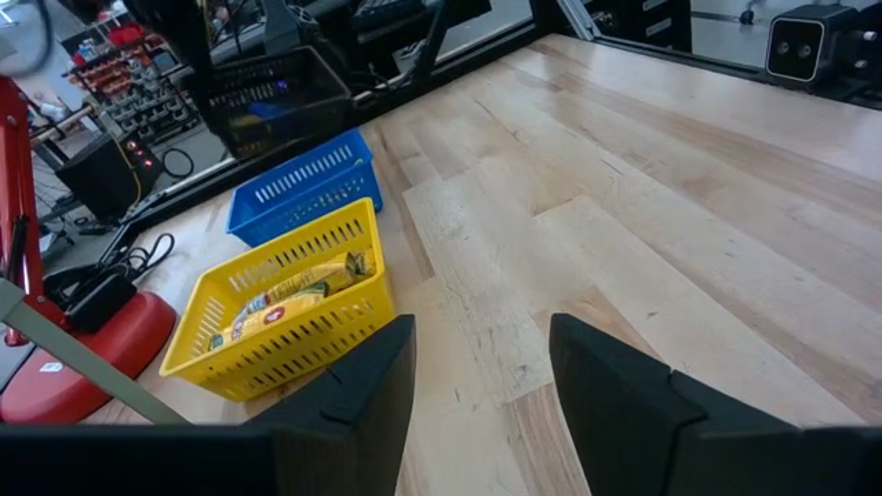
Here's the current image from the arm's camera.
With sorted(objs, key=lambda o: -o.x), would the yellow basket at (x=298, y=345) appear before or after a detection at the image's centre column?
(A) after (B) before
(A)

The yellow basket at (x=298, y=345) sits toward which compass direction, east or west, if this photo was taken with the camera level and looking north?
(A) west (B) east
(A)

